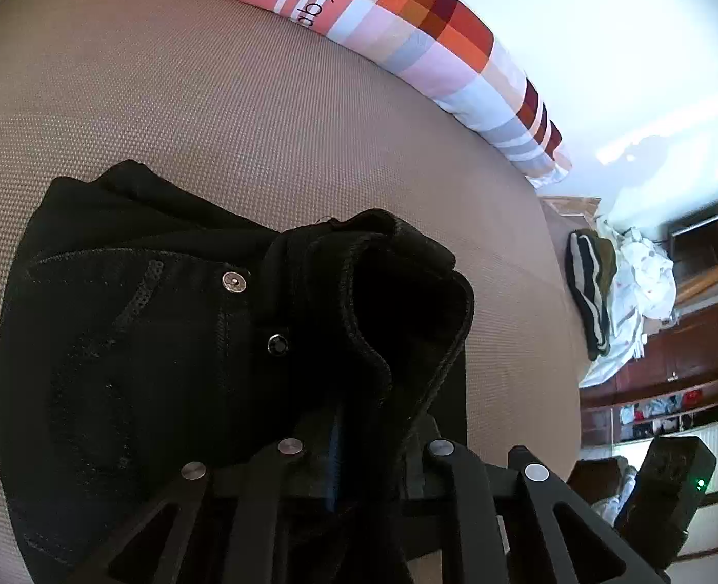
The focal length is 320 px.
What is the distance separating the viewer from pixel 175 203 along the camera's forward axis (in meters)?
0.132

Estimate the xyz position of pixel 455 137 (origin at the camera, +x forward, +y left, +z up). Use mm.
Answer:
(416, -141, 231)

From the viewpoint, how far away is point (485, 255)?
358 millimetres

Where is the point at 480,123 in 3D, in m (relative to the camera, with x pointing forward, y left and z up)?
(0.432, -0.194, 0.273)

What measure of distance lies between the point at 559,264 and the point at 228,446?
0.830 m

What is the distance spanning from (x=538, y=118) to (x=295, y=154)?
1.478 ft

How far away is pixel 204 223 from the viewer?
0.142m

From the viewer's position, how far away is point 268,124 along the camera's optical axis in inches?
8.52

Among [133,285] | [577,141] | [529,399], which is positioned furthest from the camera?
[577,141]

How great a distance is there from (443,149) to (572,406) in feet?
1.582

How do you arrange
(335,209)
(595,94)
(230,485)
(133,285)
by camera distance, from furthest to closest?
(595,94) > (335,209) > (133,285) > (230,485)

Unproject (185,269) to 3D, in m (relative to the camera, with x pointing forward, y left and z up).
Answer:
(0.112, 0.069, 0.009)

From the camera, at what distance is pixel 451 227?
32.6 cm

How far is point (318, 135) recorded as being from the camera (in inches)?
9.67

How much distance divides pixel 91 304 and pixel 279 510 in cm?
9.8

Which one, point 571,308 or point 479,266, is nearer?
point 479,266

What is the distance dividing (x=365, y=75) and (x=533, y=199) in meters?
0.451

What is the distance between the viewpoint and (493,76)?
33.6 cm

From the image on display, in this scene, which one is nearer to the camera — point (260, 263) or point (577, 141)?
point (260, 263)

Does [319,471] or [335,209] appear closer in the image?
[319,471]

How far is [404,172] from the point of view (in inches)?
11.97

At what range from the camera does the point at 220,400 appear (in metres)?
0.106

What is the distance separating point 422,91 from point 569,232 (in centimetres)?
59.5
